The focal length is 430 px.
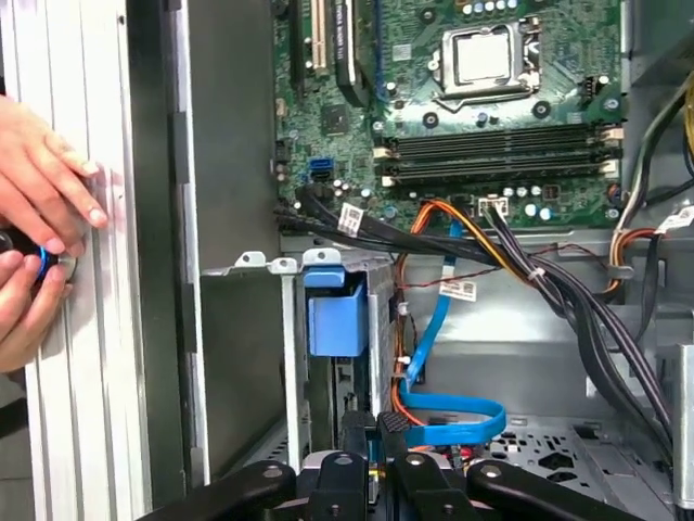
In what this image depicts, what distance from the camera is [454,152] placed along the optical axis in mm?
303

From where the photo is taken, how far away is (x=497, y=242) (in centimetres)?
26.4

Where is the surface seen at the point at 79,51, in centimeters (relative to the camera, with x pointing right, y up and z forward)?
(-25.3, 20.5, 40.4)

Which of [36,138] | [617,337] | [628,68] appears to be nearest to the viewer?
[617,337]

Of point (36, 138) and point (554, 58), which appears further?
point (36, 138)

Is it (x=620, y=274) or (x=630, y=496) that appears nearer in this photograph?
(x=630, y=496)

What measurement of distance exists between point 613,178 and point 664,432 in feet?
0.555

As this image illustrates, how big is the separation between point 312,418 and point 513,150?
22.1 centimetres

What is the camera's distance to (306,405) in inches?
7.97

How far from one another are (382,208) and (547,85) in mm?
141

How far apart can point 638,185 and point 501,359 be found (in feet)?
0.498

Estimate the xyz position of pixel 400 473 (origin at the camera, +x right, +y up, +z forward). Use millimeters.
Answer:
(14, -52, 108)

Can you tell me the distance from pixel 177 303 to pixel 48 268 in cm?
28.1

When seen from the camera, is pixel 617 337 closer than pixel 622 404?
No

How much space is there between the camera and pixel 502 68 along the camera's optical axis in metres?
0.295

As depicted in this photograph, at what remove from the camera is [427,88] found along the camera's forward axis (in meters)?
0.312

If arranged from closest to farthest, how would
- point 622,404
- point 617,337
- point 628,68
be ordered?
point 622,404 < point 617,337 < point 628,68

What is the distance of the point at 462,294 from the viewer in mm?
275

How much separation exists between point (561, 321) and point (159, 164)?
0.286 meters

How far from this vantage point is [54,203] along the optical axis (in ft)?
1.246

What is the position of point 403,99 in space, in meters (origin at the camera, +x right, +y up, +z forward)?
(0.043, 0.124, 0.317)

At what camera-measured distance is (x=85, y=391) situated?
42.0 cm

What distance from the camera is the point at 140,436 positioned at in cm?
40.7
